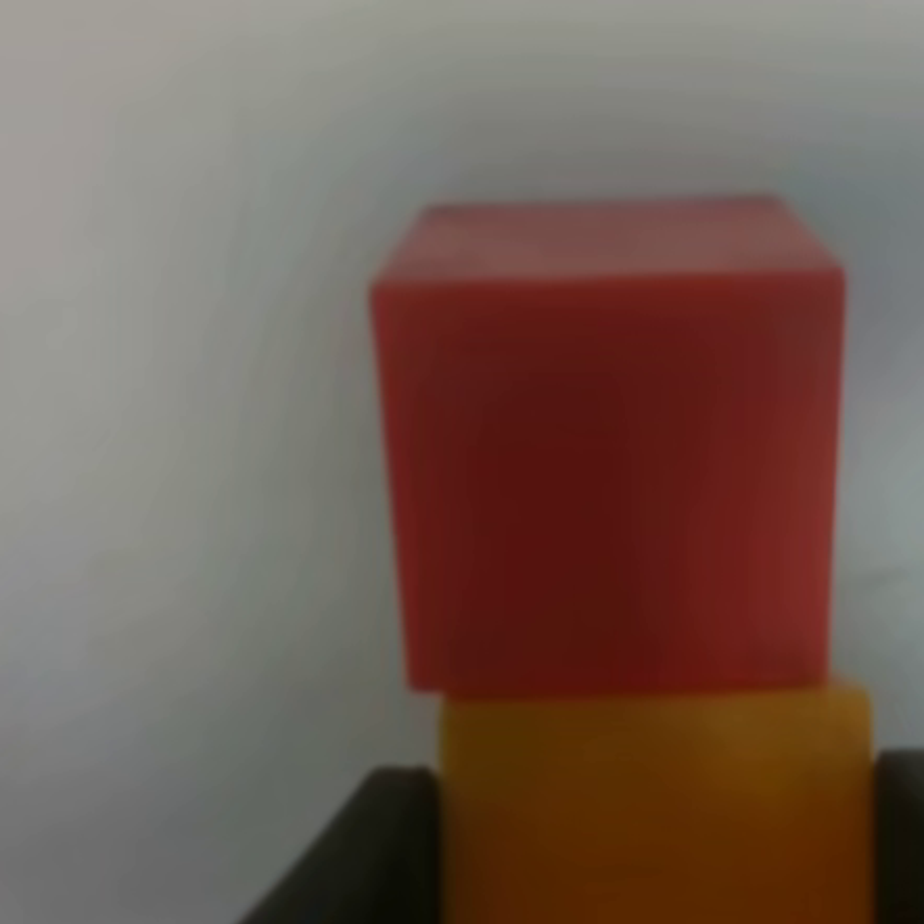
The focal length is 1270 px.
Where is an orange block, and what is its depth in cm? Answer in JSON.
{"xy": [651, 879], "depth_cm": 11.9}
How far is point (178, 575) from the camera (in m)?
0.160
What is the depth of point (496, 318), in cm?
10.5
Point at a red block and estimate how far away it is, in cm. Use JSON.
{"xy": [609, 450], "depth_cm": 11.0}
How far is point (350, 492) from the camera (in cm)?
15.6
